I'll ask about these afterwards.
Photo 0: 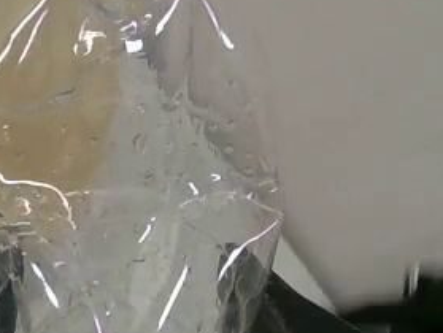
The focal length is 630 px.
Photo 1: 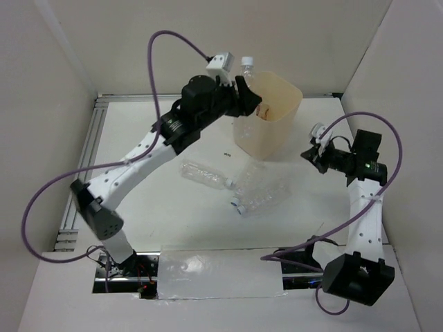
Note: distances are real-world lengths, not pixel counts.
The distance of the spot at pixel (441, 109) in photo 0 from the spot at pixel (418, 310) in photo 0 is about 14.0 inches.
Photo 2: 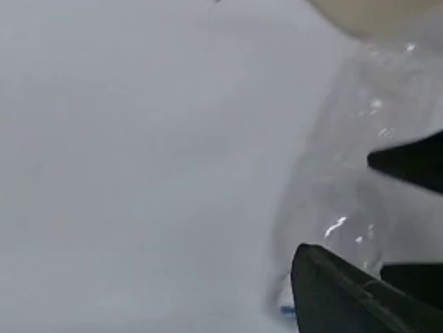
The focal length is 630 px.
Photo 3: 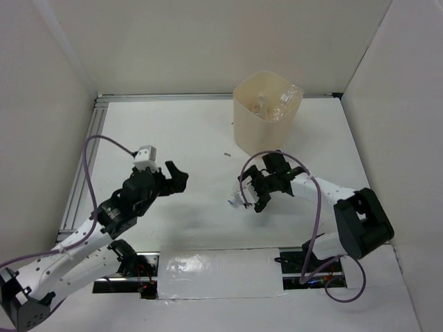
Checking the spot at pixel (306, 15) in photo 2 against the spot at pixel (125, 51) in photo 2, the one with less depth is the spot at pixel (125, 51) in photo 2.
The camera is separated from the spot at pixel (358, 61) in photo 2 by 19.3 inches.
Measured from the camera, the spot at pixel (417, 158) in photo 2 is 13.9 inches away.
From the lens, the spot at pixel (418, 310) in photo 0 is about 12.6 inches away.
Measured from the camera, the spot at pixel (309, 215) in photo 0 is 30.0 inches away.
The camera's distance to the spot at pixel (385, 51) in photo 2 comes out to 20.1 inches.
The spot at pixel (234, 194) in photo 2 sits 15.6 inches from the camera.
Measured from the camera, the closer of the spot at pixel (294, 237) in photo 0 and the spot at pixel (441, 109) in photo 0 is the spot at pixel (441, 109) in photo 0.
